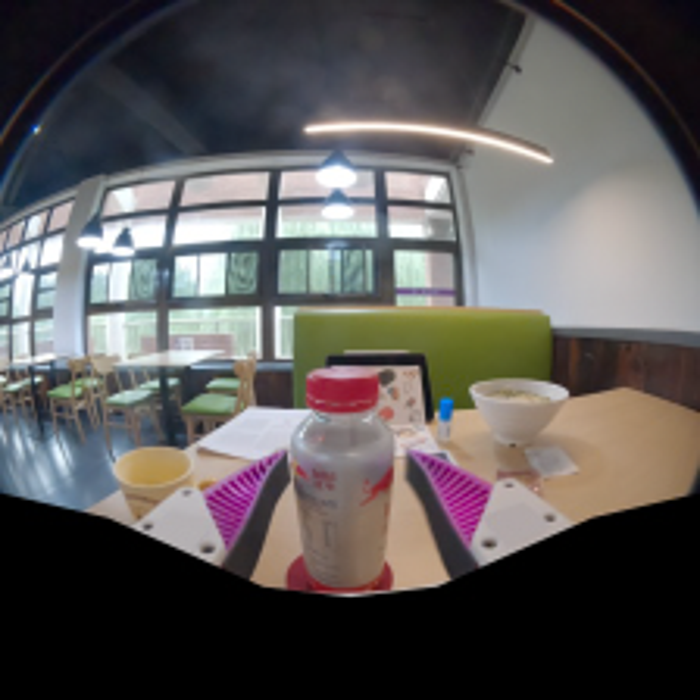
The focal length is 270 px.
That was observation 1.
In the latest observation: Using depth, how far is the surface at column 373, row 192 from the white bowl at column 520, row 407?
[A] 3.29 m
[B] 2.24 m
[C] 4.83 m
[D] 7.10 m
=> [A] 3.29 m
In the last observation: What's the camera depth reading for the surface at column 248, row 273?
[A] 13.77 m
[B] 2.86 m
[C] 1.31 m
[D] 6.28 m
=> [B] 2.86 m
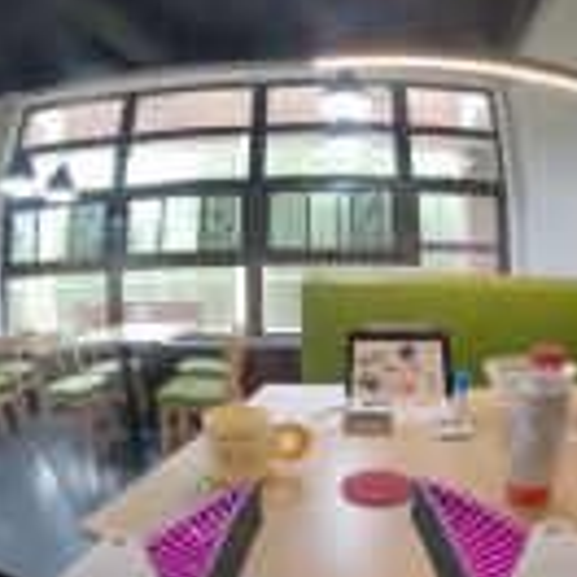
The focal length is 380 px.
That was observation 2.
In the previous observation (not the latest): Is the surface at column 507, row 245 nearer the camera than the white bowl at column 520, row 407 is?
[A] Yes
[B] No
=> [B] No
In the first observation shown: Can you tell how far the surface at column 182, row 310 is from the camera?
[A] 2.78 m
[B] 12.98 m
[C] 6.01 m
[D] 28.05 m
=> [A] 2.78 m
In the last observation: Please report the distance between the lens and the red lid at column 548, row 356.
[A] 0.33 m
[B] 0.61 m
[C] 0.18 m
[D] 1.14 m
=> [A] 0.33 m
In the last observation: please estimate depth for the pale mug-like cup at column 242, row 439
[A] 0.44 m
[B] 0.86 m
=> [A] 0.44 m
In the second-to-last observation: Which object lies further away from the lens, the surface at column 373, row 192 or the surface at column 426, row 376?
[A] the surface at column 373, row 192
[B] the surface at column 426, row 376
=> [A] the surface at column 373, row 192
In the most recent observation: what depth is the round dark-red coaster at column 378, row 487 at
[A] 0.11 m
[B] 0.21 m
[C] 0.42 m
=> [C] 0.42 m
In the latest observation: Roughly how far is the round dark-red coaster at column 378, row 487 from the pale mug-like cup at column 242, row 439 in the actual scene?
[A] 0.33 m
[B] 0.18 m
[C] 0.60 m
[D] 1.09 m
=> [B] 0.18 m
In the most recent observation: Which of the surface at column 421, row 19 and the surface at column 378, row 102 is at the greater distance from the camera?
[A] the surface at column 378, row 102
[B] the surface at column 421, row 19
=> [A] the surface at column 378, row 102
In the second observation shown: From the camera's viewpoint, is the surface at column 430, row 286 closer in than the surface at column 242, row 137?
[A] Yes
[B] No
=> [A] Yes
